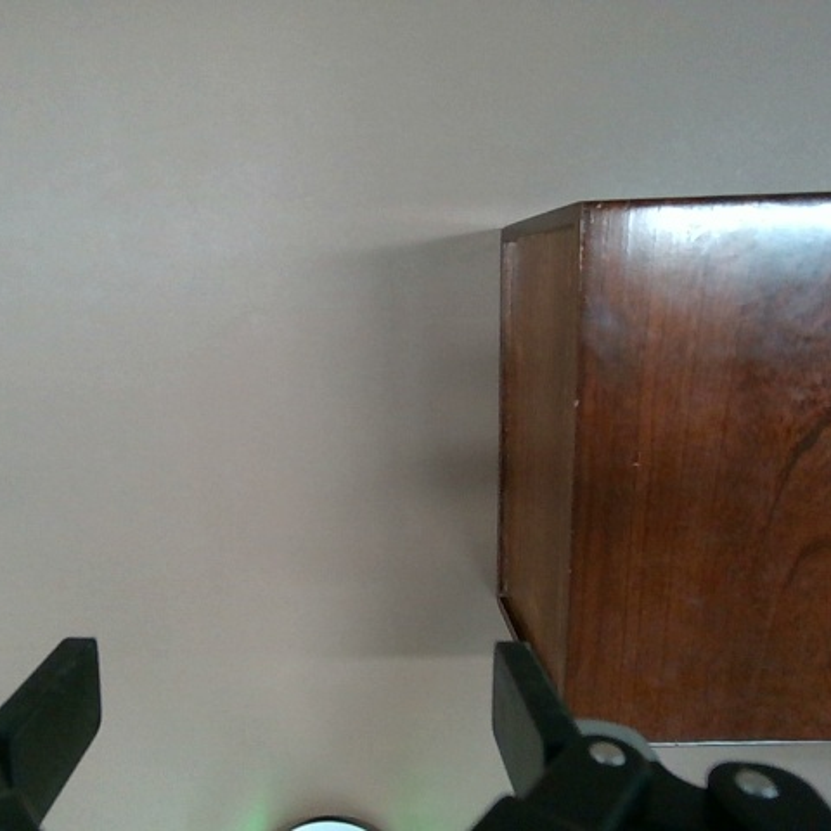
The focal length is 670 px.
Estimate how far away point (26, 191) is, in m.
0.58
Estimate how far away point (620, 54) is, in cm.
54.8
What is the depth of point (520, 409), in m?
0.54
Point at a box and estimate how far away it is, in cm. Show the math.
Location: (714, 468)
Opposite edges: (691, 199), (691, 740)
Apparent size = 740 − 199 = 541 px
Actual size ≈ 33.7 cm
Depth = focal length × actual size / apparent size = 670 × 33.7 / 541 = 41.7 cm
